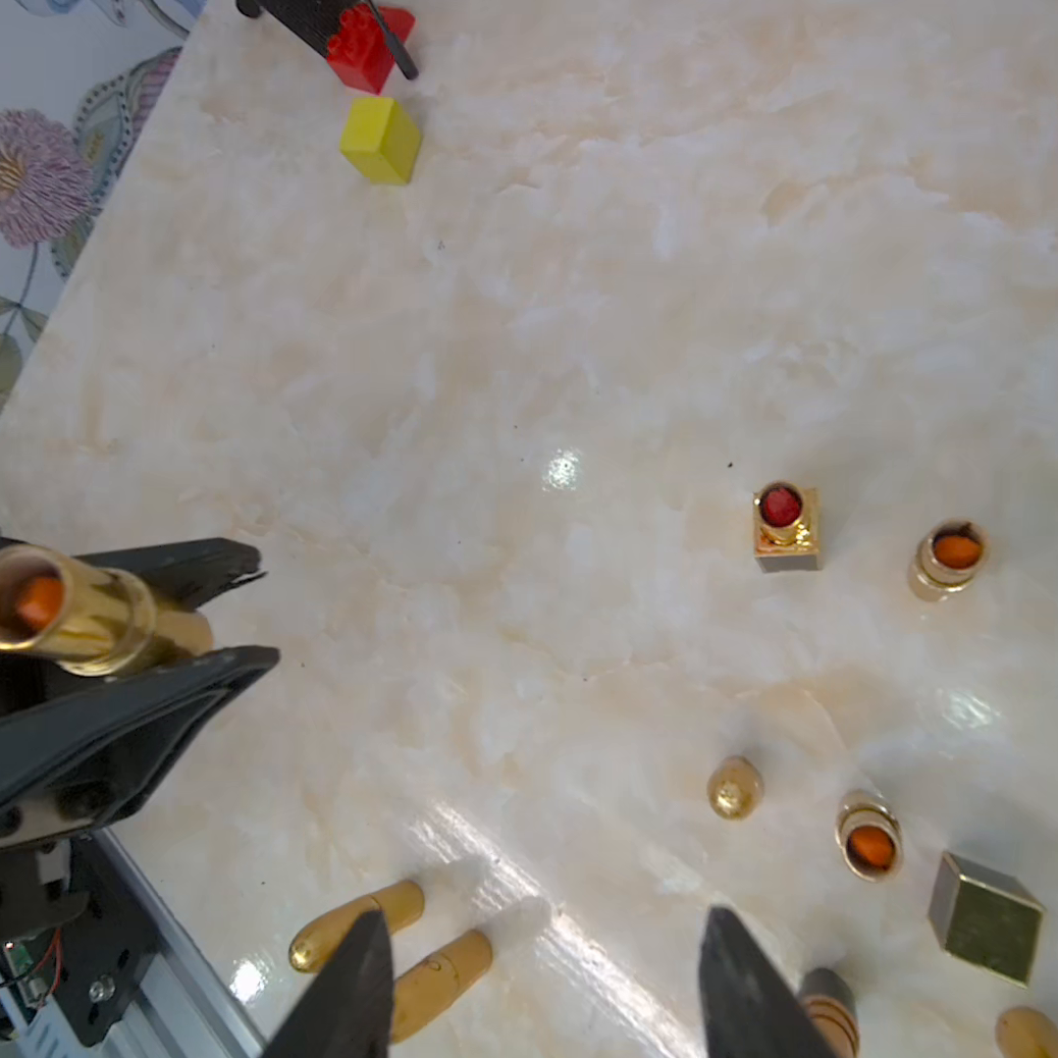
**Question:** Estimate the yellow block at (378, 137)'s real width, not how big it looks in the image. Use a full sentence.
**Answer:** The yellow block at (378, 137) has a width of 1.6 inches.

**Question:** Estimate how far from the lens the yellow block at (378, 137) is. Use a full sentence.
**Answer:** The yellow block at (378, 137) has a depth from the camera of 14.5 inches.

